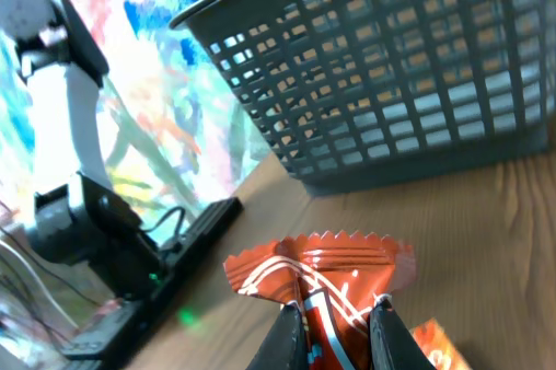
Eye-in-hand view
Input: So in this shot, is the orange packet at [440, 351] right or left of the long orange chocolate bar wrapper at [326, 273]?
(A) left
(B) right
Output: (B) right
Input: i need to know: does the orange packet at [440, 351] go farther from the camera or closer to the camera when it's moved to the long orange chocolate bar wrapper at [326, 273]?
(A) farther
(B) closer
Output: (B) closer
Input: To reach the orange packet at [440, 351], which vertical direction in the picture must the long orange chocolate bar wrapper at [326, 273] travel?
(A) up
(B) down
Output: (B) down
